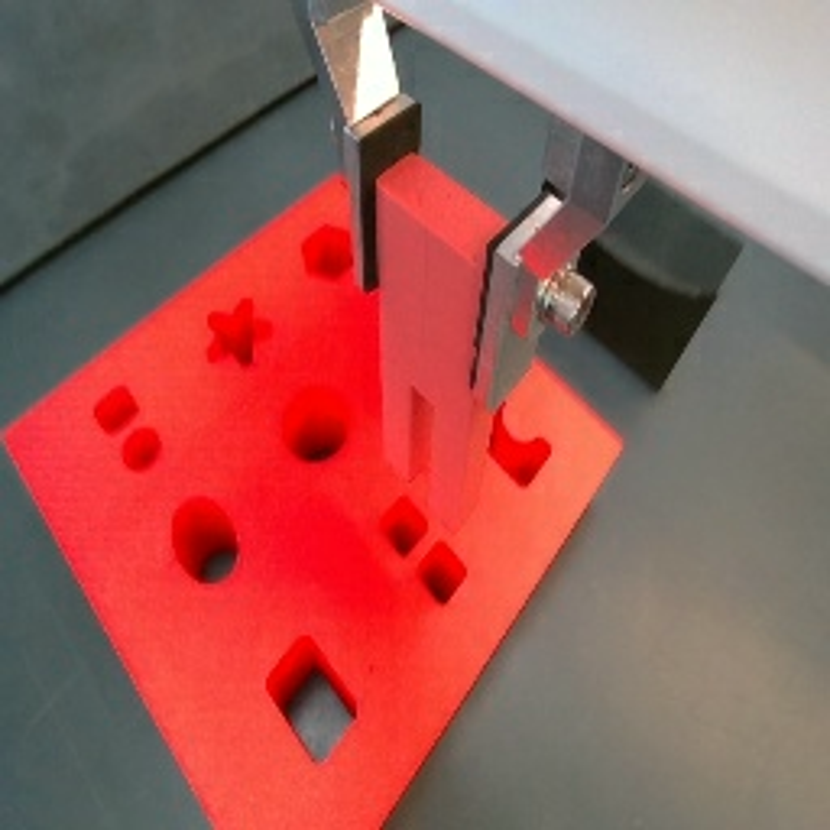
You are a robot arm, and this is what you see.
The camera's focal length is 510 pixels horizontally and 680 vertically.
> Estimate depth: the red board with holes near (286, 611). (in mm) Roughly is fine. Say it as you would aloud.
Two hundred twenty-three millimetres
